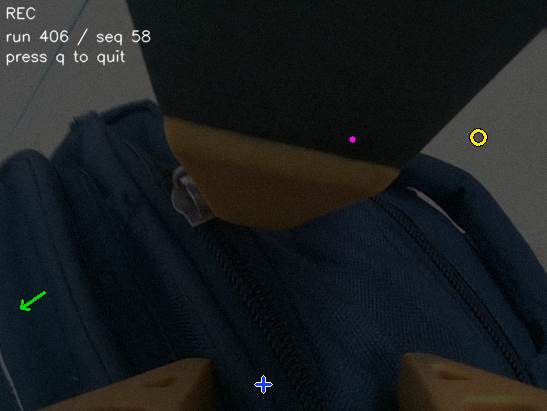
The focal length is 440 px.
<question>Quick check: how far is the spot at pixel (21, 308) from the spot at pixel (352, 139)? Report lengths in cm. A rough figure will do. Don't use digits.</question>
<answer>Thirteen centimetres.</answer>
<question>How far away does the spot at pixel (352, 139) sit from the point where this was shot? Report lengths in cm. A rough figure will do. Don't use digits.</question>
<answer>Six centimetres.</answer>
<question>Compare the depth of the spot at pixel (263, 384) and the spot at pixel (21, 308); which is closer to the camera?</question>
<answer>The spot at pixel (263, 384).</answer>
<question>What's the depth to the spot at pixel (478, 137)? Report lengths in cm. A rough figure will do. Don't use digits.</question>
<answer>Twenty-five centimetres.</answer>
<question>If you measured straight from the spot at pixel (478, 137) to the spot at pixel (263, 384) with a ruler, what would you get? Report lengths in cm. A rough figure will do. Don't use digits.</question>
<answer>Twenty-one centimetres.</answer>
